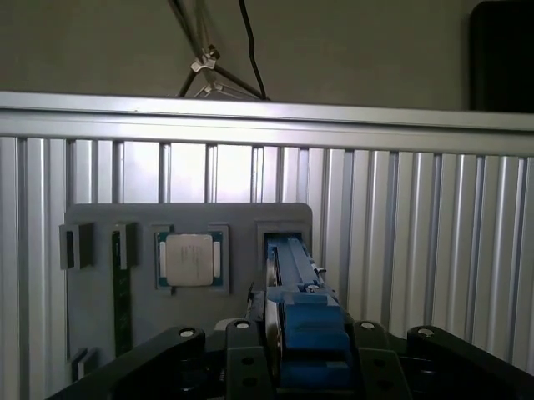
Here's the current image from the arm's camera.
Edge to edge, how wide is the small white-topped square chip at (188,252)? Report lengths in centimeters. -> 3.9 cm
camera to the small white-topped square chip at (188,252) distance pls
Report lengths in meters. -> 0.271 m
